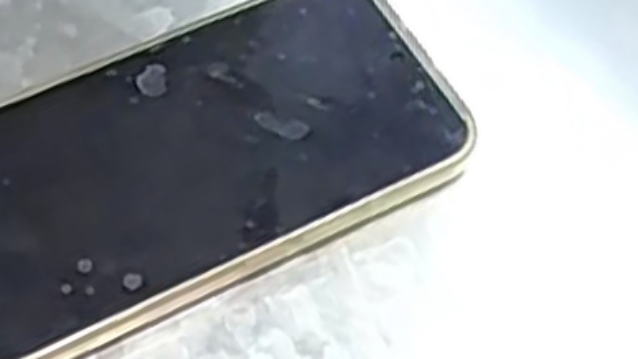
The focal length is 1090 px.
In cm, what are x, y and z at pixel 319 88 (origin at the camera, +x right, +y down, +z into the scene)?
(0.0, -2.6, 30.6)

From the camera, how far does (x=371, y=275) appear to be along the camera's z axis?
0.958ft

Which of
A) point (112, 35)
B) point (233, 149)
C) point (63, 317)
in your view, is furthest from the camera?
point (112, 35)

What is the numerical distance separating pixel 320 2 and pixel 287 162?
56 millimetres

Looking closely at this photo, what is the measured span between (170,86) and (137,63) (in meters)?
0.012

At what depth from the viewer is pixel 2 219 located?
0.918 feet

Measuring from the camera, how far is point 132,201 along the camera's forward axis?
284 millimetres

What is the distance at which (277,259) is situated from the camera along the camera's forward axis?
28.7 centimetres

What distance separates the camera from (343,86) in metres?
0.307

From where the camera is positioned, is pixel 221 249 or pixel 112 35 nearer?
pixel 221 249

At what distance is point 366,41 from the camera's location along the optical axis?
0.315 m

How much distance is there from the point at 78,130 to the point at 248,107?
0.155 ft

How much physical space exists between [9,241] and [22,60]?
6.9 cm

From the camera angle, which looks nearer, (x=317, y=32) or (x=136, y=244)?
(x=136, y=244)

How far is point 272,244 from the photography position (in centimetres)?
28.2

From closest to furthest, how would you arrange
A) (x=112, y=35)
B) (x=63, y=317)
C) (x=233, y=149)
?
(x=63, y=317), (x=233, y=149), (x=112, y=35)

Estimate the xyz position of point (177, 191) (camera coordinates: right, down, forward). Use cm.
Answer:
(-3.8, 0.3, 28.6)

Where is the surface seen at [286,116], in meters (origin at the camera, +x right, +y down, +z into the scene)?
(-0.009, -0.018, 0.301)

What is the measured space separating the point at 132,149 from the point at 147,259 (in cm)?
3.4

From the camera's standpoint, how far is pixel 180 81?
1.001ft

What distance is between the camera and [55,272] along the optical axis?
0.273 meters

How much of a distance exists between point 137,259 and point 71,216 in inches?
0.85
